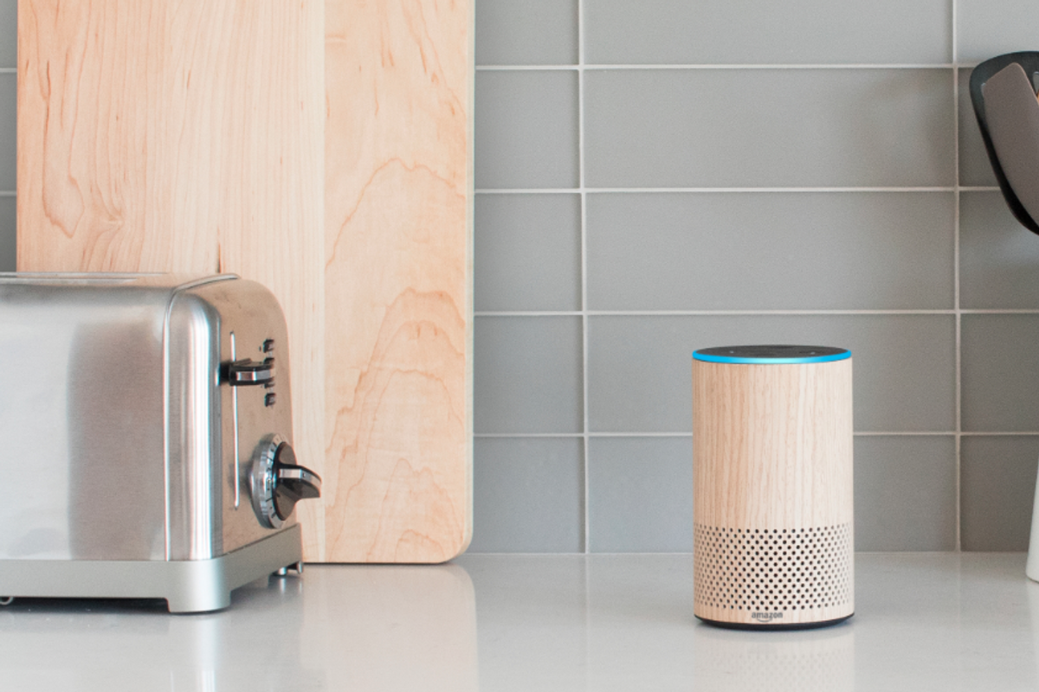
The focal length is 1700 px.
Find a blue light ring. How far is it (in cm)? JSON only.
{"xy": [772, 361], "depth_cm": 90.2}
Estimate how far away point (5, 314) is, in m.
0.969
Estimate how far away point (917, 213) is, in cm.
113.7
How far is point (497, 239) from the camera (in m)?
1.152
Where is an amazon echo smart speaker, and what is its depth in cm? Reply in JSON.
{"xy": [772, 487], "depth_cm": 90.7}
